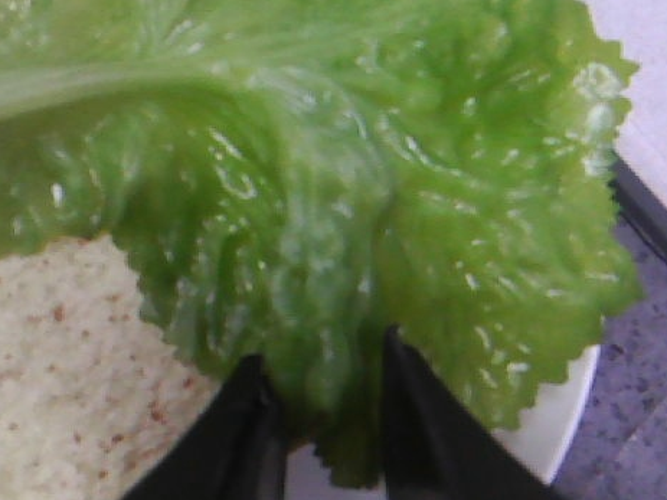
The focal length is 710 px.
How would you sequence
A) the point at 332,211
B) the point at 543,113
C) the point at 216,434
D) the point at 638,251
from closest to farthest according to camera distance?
1. the point at 216,434
2. the point at 332,211
3. the point at 543,113
4. the point at 638,251

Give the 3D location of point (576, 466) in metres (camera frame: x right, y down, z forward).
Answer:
(0.055, 0.049, 0.166)

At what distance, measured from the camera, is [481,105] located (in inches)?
5.34

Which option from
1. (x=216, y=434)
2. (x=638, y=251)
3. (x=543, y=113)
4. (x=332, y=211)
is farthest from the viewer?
(x=638, y=251)

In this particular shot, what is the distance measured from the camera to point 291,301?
10.8cm

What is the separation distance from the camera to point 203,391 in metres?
0.129

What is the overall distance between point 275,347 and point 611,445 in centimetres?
10.0

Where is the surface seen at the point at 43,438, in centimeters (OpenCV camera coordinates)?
(-4.9, 3.2, 12.1)

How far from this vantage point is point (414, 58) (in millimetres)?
130

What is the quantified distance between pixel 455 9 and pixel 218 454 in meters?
0.095

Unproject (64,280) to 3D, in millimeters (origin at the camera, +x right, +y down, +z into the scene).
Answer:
(-48, 5, 127)

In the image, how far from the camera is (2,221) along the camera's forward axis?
123 millimetres

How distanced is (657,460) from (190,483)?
0.132 m

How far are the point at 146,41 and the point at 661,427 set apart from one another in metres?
0.144

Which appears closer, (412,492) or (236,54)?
(412,492)

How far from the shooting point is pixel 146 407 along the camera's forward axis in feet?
0.412

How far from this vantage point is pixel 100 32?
0.120m

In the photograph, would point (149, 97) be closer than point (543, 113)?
Yes

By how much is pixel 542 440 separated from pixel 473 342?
3.5cm

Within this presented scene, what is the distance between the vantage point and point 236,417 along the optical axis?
9.2 cm

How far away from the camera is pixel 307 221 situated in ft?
0.361
